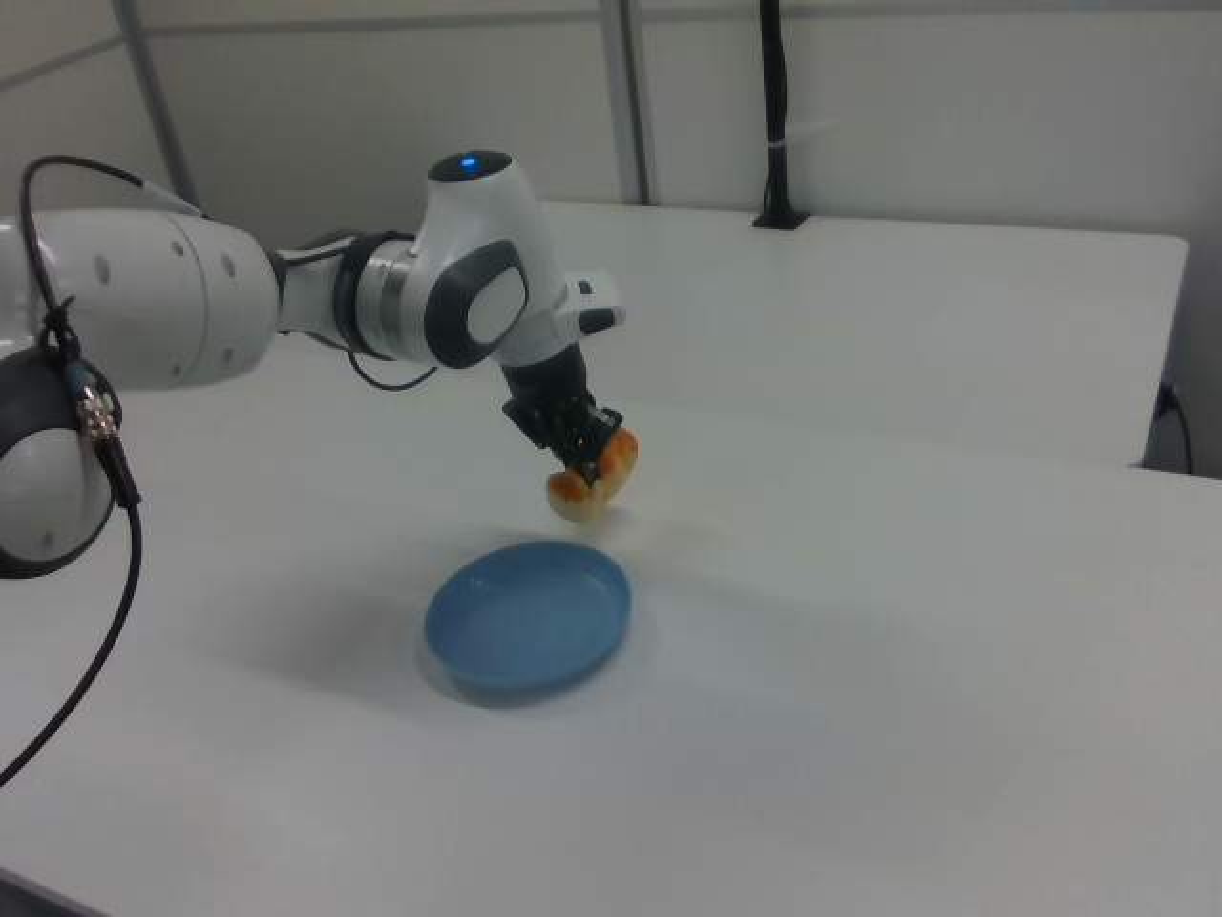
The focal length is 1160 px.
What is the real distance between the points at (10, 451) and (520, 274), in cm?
45.5
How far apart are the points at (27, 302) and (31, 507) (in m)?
0.12
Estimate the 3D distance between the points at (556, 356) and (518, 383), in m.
0.04
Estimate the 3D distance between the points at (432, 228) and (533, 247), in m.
0.09
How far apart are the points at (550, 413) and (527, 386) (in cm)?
6.2
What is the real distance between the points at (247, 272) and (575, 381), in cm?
39.2
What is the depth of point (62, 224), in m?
0.64
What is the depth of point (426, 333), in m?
0.89
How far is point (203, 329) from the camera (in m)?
0.69
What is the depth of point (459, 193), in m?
0.91
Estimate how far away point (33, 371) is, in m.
0.59
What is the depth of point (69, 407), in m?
0.58
